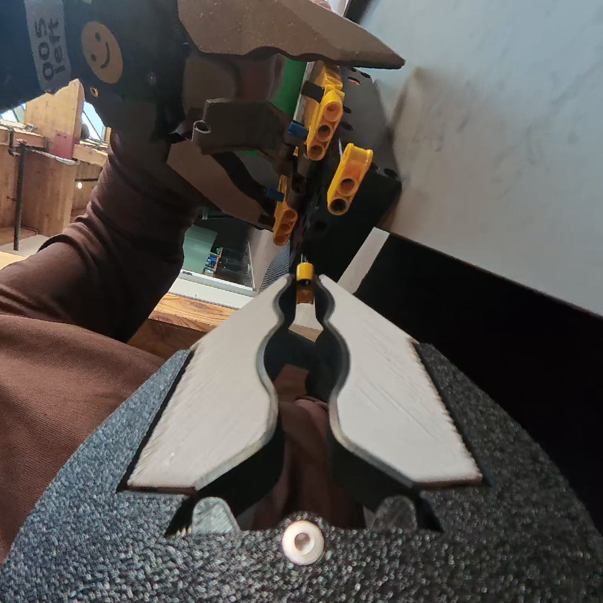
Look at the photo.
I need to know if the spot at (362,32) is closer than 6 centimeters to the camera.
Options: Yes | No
No
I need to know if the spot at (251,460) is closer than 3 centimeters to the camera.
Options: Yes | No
No
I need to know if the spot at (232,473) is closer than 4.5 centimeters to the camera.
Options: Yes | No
No
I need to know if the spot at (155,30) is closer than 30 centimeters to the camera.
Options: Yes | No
Yes
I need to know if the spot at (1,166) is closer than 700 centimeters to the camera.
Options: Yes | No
Yes
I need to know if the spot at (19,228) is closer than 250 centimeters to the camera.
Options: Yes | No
No
